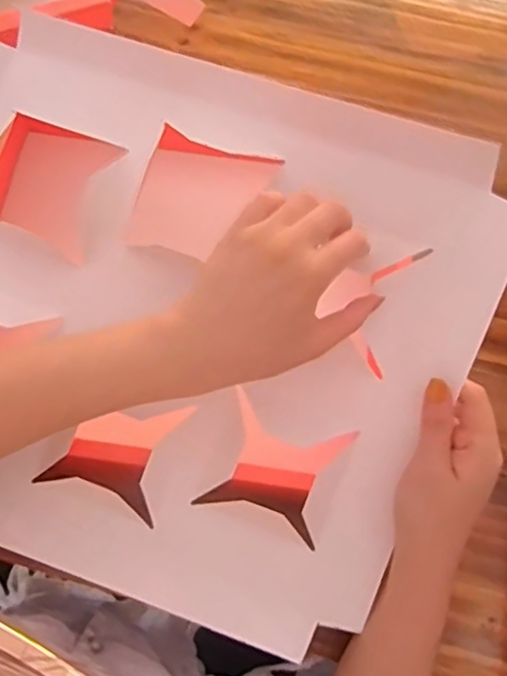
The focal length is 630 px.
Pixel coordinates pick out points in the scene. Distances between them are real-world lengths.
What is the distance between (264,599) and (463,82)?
0.53 metres

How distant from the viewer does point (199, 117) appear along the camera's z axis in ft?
1.33

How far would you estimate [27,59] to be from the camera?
0.42m

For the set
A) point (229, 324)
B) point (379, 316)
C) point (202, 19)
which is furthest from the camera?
point (202, 19)

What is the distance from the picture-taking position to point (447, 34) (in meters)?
0.67

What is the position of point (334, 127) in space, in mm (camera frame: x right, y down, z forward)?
(50, -131, 390)

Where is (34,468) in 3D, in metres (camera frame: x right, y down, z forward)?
(-0.147, 0.087, 0.410)

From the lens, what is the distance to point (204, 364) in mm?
341

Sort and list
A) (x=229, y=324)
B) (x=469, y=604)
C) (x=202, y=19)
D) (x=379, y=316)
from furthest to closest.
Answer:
1. (x=202, y=19)
2. (x=469, y=604)
3. (x=379, y=316)
4. (x=229, y=324)

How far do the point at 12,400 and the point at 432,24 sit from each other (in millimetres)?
598

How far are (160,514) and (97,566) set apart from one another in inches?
2.14

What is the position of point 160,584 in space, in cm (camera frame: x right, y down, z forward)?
(-6.4, 16.7, 42.3)

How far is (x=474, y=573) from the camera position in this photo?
0.47 meters

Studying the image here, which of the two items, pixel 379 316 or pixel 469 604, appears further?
pixel 469 604

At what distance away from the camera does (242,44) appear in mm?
645

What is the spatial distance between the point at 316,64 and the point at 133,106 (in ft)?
0.99

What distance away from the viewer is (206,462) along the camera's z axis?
42.2cm

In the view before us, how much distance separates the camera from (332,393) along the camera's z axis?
1.319 feet

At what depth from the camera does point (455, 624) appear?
0.46 meters

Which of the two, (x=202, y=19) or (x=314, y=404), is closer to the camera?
(x=314, y=404)

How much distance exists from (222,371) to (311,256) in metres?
0.08

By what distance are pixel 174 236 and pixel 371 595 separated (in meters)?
0.27
